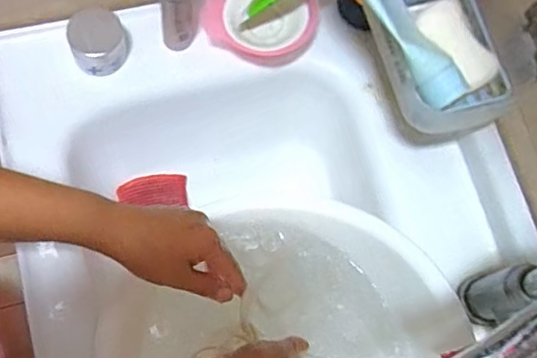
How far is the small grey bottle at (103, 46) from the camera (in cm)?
57.2
